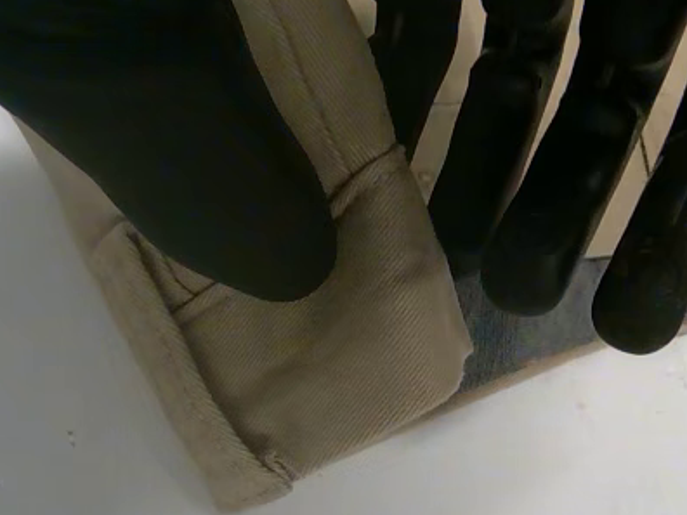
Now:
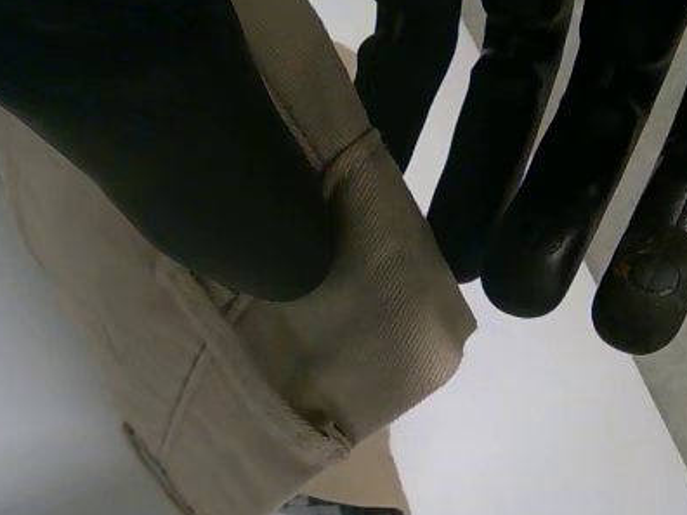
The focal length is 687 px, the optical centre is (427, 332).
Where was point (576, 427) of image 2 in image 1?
out of view
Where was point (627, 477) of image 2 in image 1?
out of view
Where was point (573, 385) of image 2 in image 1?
out of view
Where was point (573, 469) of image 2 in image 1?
out of view
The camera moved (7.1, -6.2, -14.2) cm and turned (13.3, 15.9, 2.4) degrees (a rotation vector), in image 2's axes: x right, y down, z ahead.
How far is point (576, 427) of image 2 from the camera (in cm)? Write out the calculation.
Match in image 1: out of view, so can't triangulate
Estimated depth ≈ 66.4 cm
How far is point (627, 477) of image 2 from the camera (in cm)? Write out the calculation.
Match in image 1: out of view, so can't triangulate
Estimated depth ≈ 69.3 cm
